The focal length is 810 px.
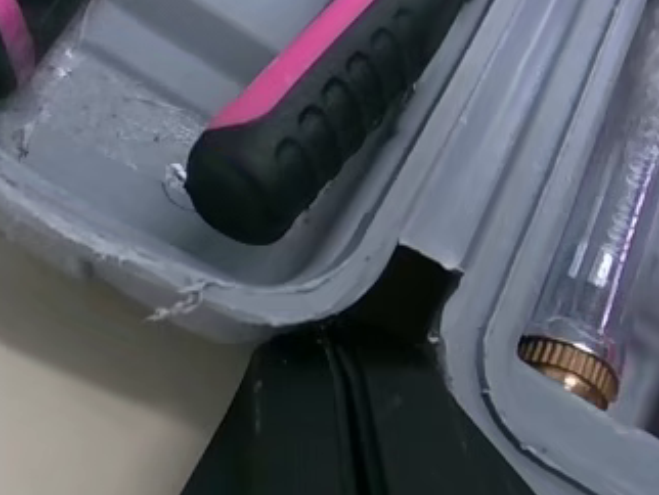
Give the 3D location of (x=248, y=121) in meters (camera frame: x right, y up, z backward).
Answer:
(-0.009, 0.013, -0.083)

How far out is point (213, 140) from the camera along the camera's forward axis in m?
0.08

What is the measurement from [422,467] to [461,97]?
0.157 ft

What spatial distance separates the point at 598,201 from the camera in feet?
0.34

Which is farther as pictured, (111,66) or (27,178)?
(111,66)

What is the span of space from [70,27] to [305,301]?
0.05m

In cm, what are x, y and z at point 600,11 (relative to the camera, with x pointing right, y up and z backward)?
(3.6, 3.1, -11.1)

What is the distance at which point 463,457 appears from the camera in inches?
2.64

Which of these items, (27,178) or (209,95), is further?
(209,95)

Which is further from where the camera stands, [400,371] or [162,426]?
[162,426]

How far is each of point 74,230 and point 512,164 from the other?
5.0cm

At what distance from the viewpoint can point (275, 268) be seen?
9.4cm

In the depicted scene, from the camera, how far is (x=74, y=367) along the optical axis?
96mm

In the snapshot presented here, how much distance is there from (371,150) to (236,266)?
21 millimetres

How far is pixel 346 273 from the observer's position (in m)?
0.08

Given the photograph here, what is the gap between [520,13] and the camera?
0.345 ft

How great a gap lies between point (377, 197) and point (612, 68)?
4.0 cm

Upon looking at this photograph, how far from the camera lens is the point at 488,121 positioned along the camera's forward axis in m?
0.10

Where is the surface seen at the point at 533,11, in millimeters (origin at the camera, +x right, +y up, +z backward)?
(26, 30, -106)

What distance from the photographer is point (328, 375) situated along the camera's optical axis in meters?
0.07

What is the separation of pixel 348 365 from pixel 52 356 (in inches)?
1.60
